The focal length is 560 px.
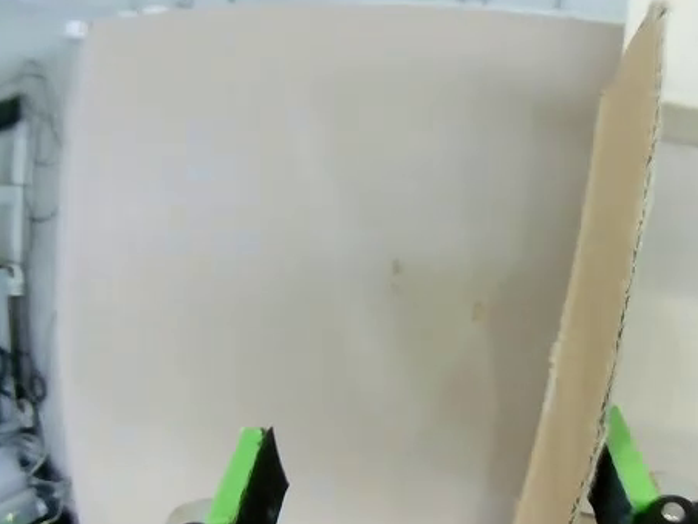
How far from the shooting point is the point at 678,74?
0.901ft

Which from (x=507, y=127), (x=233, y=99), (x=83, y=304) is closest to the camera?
(x=507, y=127)

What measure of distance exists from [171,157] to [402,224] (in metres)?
0.185

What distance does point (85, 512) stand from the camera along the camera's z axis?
49.9cm

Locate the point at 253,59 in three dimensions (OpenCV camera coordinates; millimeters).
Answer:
(-68, -141, 370)

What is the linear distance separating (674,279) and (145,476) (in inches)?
17.66

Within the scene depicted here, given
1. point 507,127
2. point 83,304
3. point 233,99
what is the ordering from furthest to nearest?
point 83,304, point 233,99, point 507,127

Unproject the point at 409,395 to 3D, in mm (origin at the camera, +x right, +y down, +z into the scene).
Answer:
(39, 87, 358)

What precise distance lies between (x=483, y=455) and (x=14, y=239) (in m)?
1.714

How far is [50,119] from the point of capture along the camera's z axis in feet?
4.955

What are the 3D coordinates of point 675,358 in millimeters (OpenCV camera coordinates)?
(195, 58, 293)

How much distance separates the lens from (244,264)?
390 millimetres

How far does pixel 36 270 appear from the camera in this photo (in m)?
1.586

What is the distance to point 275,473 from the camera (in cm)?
13.4

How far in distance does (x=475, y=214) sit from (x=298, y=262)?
12.2 centimetres

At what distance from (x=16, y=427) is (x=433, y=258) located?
1.831 metres

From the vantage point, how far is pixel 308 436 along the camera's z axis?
38.9cm

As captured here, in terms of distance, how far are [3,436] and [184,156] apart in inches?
67.78

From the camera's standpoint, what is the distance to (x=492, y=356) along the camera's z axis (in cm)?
33.6

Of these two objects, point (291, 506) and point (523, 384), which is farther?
point (291, 506)

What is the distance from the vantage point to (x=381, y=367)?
14.26 inches

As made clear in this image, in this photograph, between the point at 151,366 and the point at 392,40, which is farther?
the point at 151,366
